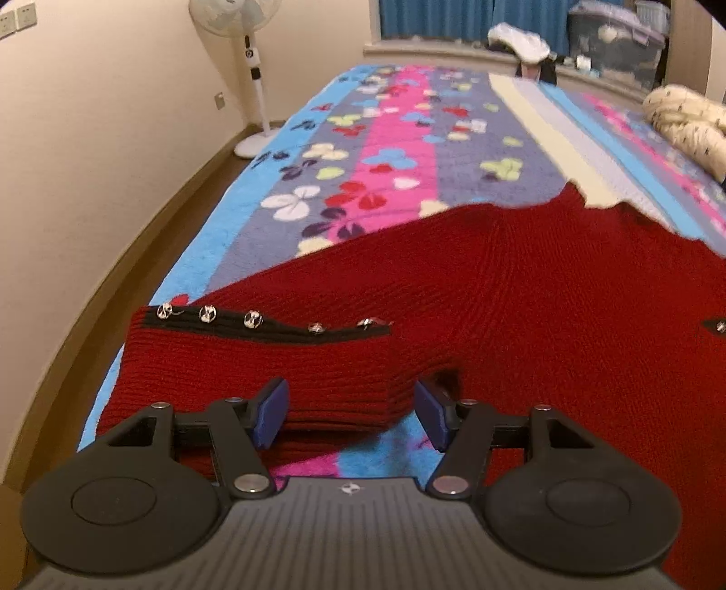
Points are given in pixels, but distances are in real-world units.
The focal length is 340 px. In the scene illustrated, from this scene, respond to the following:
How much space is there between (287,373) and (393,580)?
0.157 metres

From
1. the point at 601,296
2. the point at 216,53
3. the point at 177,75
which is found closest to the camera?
the point at 601,296

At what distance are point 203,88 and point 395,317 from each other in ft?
5.687

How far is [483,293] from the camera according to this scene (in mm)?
238

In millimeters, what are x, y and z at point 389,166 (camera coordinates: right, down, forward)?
(47, -185, 429)

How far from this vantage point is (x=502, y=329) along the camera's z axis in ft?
0.702

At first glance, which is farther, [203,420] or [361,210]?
[361,210]

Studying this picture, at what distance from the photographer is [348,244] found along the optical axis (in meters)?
0.287

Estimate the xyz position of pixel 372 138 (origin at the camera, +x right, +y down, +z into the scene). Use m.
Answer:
(0.030, -0.270, 0.507)

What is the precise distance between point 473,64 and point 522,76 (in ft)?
0.914

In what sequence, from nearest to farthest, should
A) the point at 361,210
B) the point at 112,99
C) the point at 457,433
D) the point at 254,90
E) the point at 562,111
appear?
the point at 457,433 < the point at 361,210 < the point at 562,111 < the point at 112,99 < the point at 254,90

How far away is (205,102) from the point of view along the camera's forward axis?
4.483 feet

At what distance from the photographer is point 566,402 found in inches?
6.91

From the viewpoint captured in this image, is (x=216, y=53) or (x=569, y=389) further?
(x=216, y=53)

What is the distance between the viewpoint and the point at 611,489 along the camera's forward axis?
46mm

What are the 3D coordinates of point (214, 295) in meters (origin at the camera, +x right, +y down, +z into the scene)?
(-0.108, -0.006, 0.246)

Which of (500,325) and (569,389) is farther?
(500,325)

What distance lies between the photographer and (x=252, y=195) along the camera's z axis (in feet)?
1.303

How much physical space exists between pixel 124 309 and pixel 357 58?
5.454 ft

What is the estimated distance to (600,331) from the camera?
209 mm

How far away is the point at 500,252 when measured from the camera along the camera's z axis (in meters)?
0.270

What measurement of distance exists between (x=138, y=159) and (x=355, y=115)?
97.2 centimetres

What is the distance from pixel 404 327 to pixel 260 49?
1913 millimetres
